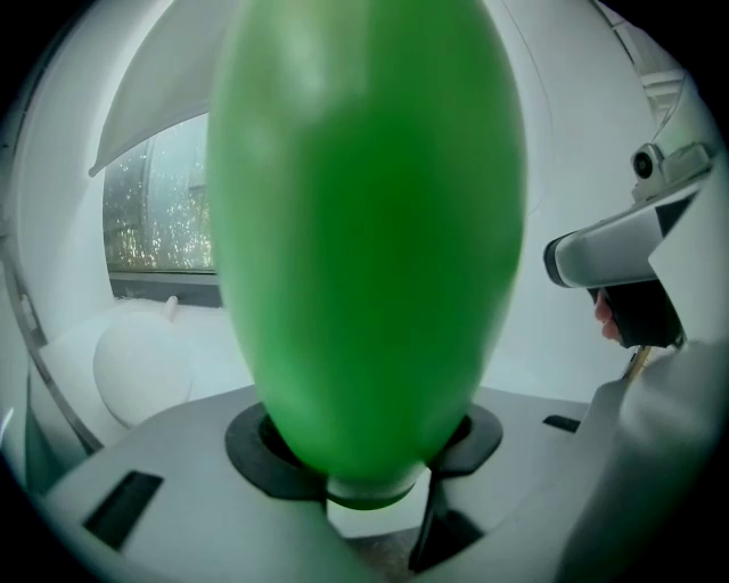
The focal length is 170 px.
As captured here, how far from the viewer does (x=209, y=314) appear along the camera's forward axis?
0.253 metres

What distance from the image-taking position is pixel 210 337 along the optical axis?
0.205 meters

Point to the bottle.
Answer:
(365, 229)
